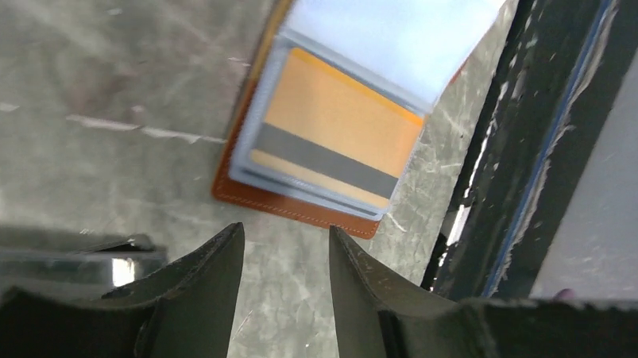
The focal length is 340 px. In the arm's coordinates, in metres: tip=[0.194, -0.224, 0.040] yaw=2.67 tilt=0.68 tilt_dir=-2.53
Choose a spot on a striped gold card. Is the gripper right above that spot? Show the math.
Striped gold card: at (337, 136)
Where the gripper would land: (268, 210)
Gap right in the picture ≈ 0.034 m
Gap up in the picture ≈ 0.036 m
Picture right, in the arm's axes = (cos(yaw), sin(yaw)) = (cos(2.67), sin(2.67)) = (-0.891, 0.454)
Picture up, in the arm's axes = (-sin(yaw), cos(yaw)) = (-0.454, -0.891)
Move = gap right × picture right + gap up × picture up = 0.034 × (-0.891, 0.454) + 0.036 × (-0.454, -0.891) = (-0.047, -0.017) m
New position = tip + move = (0.194, -0.224) + (-0.047, -0.017) = (0.147, -0.241) m
Distance to move = √((-0.047)² + (-0.017)²) = 0.050 m
Lined up (within 0.02 m)? 0.050 ≥ 0.02, so no
